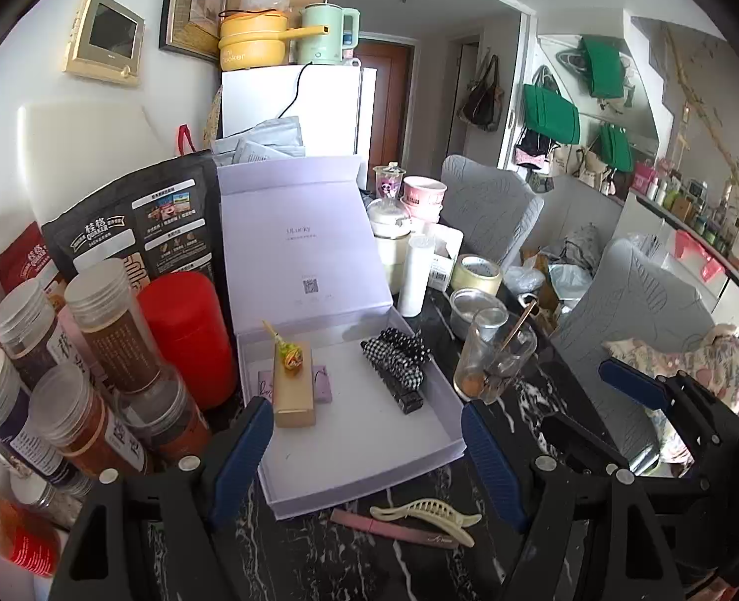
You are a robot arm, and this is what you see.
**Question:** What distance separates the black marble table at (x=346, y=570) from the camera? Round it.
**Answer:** 20 cm

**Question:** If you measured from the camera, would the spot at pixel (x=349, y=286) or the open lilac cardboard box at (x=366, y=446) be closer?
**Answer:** the open lilac cardboard box at (x=366, y=446)

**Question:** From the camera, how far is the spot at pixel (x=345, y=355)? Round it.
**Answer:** 42 cm

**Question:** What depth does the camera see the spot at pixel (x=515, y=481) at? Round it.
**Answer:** 6 cm

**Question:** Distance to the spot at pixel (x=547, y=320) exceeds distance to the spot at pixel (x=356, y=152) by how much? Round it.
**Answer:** 62 cm

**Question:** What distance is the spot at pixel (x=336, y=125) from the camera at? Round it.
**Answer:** 90 cm

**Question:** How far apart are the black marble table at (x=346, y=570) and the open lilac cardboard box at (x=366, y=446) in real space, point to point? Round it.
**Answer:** 14 cm

